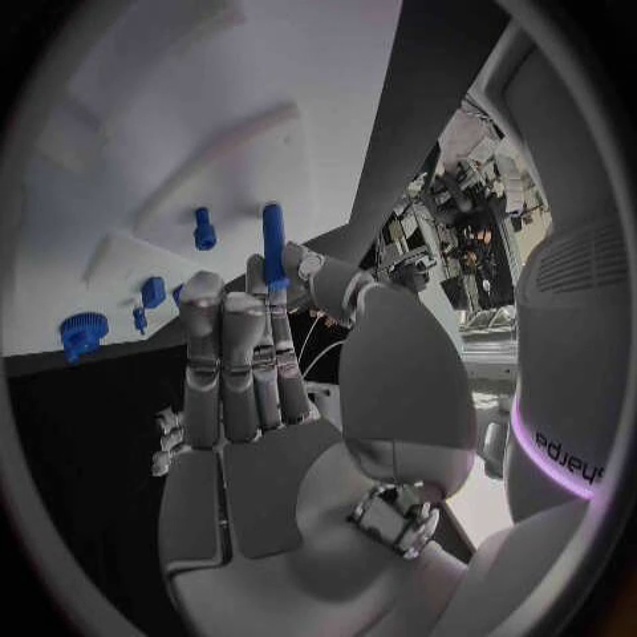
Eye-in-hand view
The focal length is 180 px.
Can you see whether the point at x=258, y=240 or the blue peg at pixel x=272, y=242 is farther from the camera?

The point at x=258, y=240.

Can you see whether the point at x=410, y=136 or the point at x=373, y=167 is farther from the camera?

The point at x=373, y=167.

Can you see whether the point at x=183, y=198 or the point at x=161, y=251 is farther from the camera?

The point at x=161, y=251.

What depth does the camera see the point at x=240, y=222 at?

12.5 cm.

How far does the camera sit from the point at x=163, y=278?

12.5 cm.

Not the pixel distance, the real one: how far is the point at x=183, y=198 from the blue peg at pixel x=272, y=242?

6.1 cm.

